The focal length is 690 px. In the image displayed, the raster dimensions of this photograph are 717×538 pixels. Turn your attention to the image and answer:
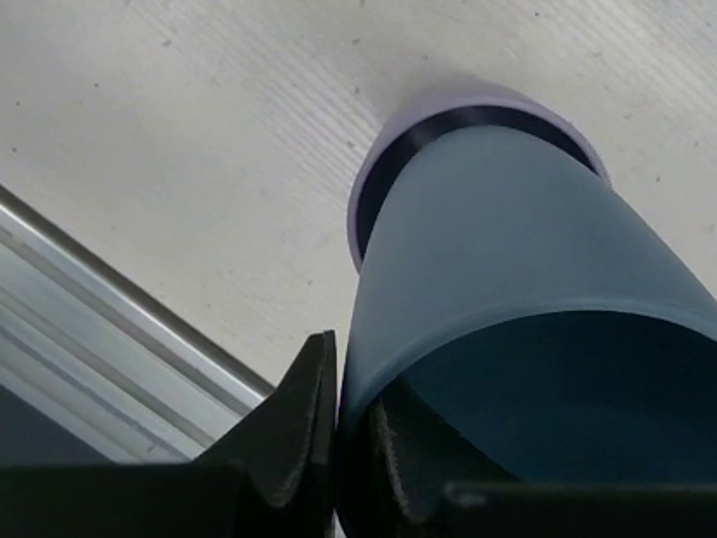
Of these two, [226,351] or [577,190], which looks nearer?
[577,190]

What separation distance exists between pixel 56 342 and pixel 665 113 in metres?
0.312

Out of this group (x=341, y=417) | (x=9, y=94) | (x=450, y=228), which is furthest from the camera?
(x=9, y=94)

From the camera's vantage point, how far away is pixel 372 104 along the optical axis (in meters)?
0.294

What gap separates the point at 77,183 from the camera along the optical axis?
317mm

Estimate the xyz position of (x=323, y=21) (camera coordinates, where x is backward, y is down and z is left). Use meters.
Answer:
(-0.279, -0.103, 0.015)

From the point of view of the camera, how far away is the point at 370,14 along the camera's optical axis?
0.277 meters

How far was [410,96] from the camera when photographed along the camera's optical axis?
11.46 inches

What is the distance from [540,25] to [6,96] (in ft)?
0.777

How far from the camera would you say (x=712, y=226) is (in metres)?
0.310

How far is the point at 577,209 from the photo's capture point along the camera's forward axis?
13.4 cm

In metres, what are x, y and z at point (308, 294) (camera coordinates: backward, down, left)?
(-0.336, 0.012, 0.025)

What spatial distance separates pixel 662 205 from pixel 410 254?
21.7 cm

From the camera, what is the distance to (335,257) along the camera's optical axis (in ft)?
1.073

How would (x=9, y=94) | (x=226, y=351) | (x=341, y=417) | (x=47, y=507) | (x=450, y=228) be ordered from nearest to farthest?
(x=47, y=507), (x=341, y=417), (x=450, y=228), (x=9, y=94), (x=226, y=351)

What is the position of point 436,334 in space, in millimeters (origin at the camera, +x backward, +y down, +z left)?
(-102, 9, -12)

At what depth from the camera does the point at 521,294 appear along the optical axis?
10.4 cm

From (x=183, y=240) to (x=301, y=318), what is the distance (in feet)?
0.227

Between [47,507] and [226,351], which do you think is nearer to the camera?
[47,507]

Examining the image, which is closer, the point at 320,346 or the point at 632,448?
the point at 632,448

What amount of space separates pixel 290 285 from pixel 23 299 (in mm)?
135

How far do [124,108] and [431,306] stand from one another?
236mm

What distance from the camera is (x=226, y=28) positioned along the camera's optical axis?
0.282 m
